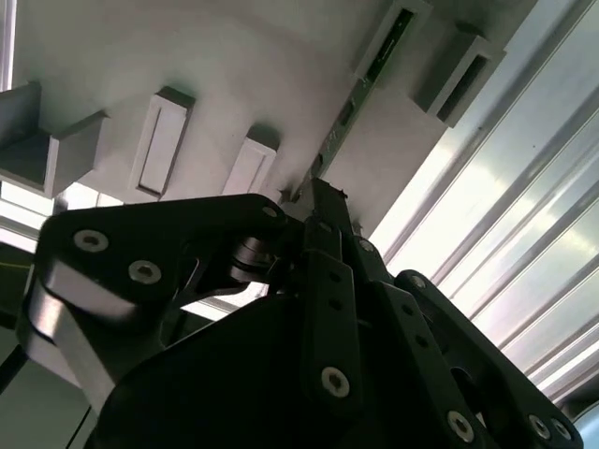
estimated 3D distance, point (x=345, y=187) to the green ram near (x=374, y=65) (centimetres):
6.9
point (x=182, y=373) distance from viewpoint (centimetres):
6.3
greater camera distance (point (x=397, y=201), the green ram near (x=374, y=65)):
point (x=397, y=201)
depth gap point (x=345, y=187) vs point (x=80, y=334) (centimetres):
13.7
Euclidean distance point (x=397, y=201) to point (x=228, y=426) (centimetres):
17.8
